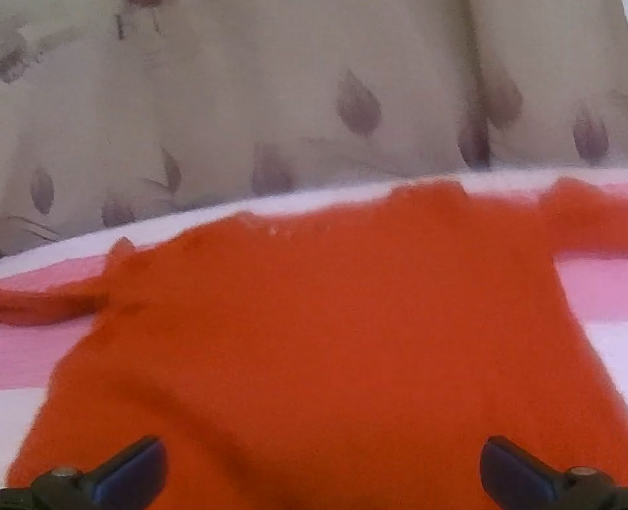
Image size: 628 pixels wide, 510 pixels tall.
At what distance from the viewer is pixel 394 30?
572mm

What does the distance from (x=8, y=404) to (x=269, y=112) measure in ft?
1.563

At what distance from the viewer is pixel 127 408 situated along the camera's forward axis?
273 mm

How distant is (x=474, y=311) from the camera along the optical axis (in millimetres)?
305

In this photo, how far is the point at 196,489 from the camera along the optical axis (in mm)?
215

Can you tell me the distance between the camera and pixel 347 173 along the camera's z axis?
0.658 meters

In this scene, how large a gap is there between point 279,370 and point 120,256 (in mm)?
329

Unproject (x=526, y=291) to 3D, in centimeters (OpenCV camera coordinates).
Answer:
(14.7, 2.3, 31.6)

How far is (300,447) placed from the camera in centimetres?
22.3

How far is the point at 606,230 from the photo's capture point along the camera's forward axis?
388 millimetres

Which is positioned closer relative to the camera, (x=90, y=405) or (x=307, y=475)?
(x=307, y=475)

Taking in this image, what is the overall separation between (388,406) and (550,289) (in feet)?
0.519

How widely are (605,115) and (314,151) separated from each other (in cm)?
41.0

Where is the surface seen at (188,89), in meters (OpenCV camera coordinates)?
(-0.168, -0.227, 0.619)

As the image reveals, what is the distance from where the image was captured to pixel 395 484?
0.196 m

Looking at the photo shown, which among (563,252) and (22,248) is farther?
(22,248)

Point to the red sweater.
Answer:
(330, 347)

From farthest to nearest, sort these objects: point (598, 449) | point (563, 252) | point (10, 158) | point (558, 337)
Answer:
point (10, 158) > point (563, 252) > point (558, 337) > point (598, 449)
